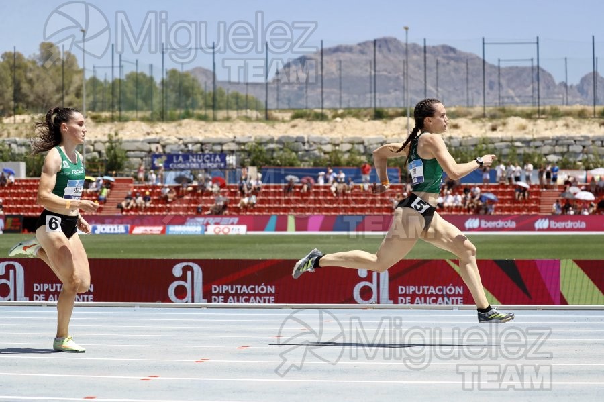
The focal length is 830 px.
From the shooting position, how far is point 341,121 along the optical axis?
223 ft

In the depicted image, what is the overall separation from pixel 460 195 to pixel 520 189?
10.7ft

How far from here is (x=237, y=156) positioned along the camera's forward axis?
2363 inches

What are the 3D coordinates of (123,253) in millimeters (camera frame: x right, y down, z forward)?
(-5803, 1705, 27188)

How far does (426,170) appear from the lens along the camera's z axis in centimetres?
802

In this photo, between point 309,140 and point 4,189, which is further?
point 309,140

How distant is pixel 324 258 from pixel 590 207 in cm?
3574

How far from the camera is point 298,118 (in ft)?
227

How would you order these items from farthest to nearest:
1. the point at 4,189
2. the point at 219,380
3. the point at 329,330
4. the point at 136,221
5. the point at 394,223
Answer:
the point at 4,189 > the point at 136,221 > the point at 329,330 > the point at 394,223 > the point at 219,380

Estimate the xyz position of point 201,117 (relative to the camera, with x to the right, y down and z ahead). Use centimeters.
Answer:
(-839, -696, 6981)

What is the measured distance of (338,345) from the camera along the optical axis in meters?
8.23

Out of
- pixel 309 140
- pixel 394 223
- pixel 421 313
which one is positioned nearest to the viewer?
pixel 394 223

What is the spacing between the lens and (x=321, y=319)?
10.6 metres

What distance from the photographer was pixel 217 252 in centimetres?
2730

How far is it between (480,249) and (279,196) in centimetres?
1915

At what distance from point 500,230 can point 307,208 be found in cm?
1074

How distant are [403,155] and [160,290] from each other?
5.60 meters

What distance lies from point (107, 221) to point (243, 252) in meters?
15.6

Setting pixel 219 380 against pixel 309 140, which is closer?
pixel 219 380

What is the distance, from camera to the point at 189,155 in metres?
50.8

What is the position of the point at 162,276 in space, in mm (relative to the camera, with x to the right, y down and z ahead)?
(-2157, 1169, 12867)

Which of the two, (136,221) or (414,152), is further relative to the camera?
(136,221)

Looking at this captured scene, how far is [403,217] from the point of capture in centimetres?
788
